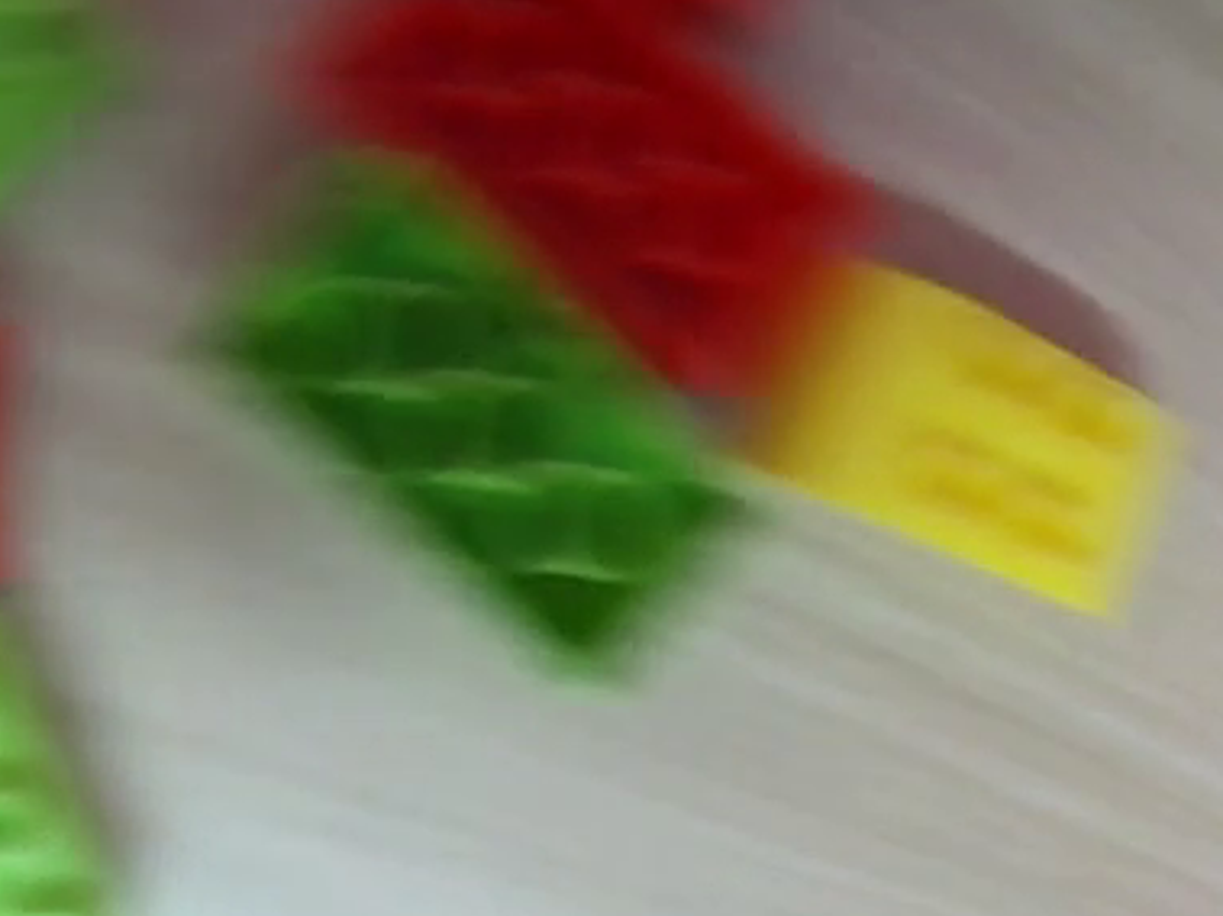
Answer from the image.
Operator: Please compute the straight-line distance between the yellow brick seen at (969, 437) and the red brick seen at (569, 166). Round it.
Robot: 6 cm
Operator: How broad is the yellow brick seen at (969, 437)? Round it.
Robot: 3 cm
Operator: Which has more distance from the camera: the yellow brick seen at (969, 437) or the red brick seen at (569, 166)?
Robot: The yellow brick
